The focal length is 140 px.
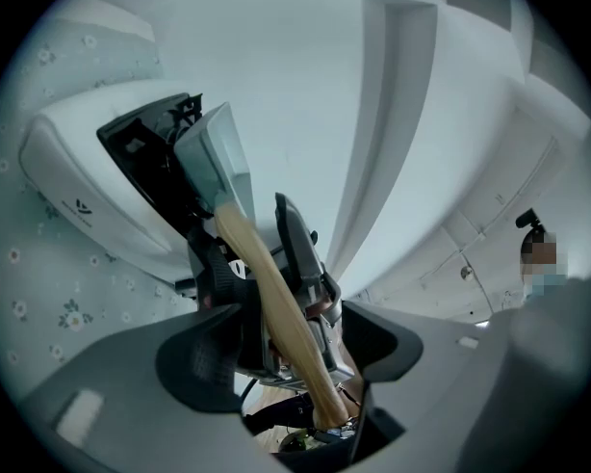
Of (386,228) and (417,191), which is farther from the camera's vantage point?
(386,228)

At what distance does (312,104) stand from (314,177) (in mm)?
287

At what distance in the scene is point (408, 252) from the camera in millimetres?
1866

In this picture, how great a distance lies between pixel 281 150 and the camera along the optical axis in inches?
18.18

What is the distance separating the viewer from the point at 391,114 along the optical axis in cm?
39.9

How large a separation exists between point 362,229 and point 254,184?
70.3 cm

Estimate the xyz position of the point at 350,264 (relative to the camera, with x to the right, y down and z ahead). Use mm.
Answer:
(484, 246, 1217)

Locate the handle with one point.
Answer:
(266, 275)

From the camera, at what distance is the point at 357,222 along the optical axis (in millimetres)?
911

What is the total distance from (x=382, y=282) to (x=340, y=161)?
10.296 ft

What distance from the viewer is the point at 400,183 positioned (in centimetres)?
54.3

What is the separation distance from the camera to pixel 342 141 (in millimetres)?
489

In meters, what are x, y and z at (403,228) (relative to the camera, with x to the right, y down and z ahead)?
(0.868, -0.057, 1.010)

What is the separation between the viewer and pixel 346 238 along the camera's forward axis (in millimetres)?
1104

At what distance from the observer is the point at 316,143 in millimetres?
472

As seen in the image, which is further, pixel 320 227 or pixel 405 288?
pixel 405 288

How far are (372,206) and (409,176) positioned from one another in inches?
9.50

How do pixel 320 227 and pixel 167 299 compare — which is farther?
pixel 320 227
